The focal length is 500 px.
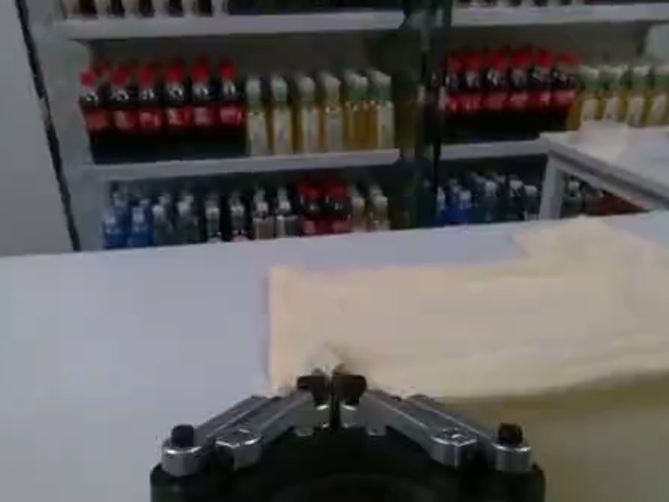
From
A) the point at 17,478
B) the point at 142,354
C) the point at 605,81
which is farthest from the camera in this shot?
the point at 605,81

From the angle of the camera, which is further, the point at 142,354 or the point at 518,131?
the point at 518,131

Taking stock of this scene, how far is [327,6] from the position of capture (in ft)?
4.376

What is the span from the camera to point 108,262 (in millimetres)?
611

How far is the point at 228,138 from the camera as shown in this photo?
1.389 metres

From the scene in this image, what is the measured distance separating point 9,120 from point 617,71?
205.2 cm

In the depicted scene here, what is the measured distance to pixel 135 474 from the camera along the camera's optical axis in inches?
12.54

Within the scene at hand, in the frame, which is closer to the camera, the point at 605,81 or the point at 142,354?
the point at 142,354

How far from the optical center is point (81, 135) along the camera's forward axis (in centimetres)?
130.5

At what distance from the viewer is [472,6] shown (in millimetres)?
1391

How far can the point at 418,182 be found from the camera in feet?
4.636

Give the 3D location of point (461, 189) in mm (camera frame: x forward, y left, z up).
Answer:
(1592, -397, 192)

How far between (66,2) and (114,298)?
103.4cm

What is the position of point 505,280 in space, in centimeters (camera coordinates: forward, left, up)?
(57.7, -19.3, -3.4)

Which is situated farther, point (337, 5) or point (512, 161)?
point (512, 161)

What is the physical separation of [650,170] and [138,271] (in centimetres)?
98.4

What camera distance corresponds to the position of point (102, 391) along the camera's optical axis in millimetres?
393

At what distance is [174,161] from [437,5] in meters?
0.779

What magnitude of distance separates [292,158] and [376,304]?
931 mm

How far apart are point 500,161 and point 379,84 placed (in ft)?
1.787

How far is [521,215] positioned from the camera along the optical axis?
1585 mm

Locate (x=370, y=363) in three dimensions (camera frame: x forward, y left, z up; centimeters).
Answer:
(43.0, -3.0, -9.7)

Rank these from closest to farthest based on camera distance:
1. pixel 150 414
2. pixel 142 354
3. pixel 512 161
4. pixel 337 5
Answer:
1. pixel 150 414
2. pixel 142 354
3. pixel 337 5
4. pixel 512 161
